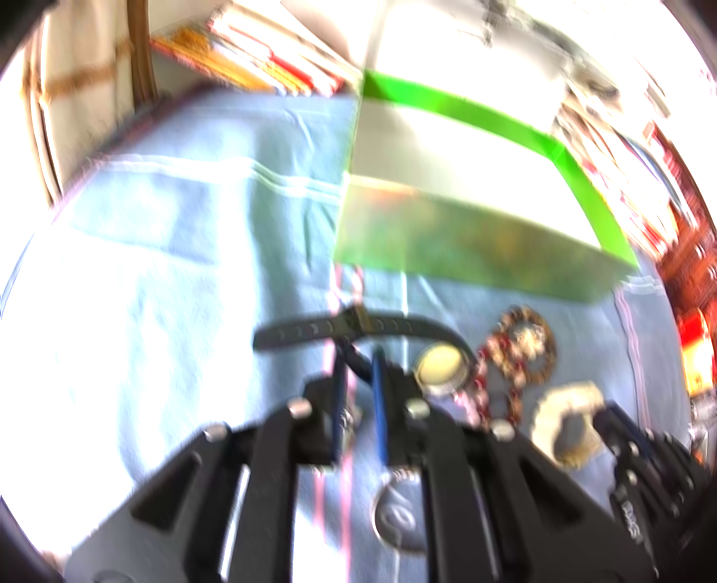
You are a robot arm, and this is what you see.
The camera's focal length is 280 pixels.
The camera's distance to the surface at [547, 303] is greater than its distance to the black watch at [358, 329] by 0.089 metres.
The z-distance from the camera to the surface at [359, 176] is 0.227 metres.
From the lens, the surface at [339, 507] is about 0.107 metres away.
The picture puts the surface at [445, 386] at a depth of 0.128 metres.
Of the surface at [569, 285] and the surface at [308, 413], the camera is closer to the surface at [308, 413].
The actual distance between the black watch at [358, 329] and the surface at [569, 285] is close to 0.192 metres.
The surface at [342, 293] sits 0.172 metres from the camera.
